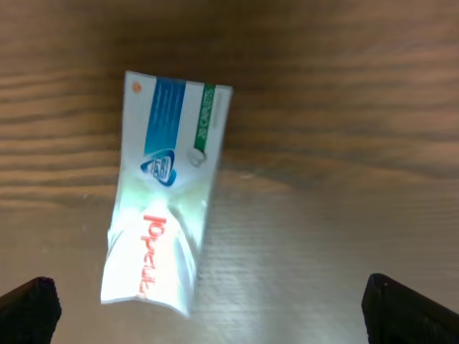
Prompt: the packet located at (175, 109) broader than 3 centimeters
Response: Yes.

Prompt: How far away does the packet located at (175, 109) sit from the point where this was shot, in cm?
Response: Somewhere near 15.1 centimeters.

